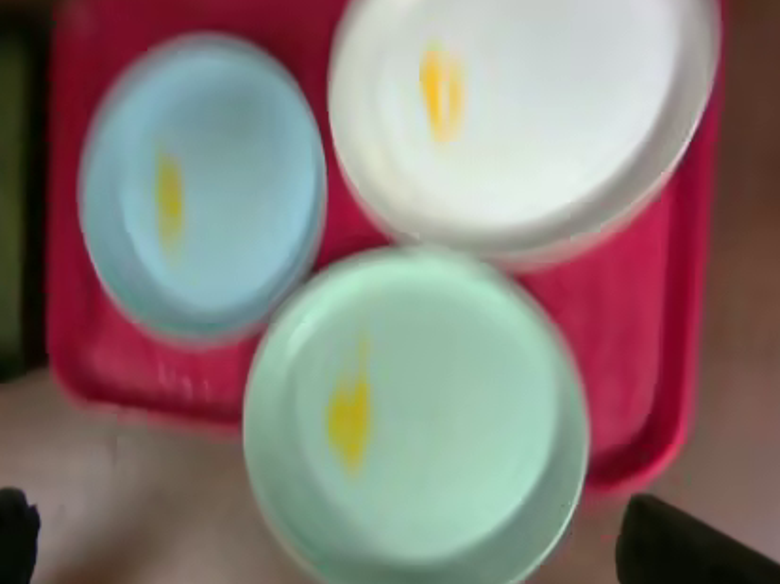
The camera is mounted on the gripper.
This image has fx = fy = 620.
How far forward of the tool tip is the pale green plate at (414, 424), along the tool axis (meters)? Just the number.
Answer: 0.210
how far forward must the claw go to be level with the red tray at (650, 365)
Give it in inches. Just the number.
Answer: 7.6
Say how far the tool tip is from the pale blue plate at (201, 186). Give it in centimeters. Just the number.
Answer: 35.1
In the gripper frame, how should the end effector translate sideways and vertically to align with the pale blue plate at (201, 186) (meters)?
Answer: left 0.085, down 0.033
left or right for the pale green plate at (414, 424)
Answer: right
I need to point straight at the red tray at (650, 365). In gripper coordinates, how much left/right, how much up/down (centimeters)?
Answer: right 16.3, down 8.7
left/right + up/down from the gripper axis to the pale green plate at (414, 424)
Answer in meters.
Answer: right 0.049, down 0.134
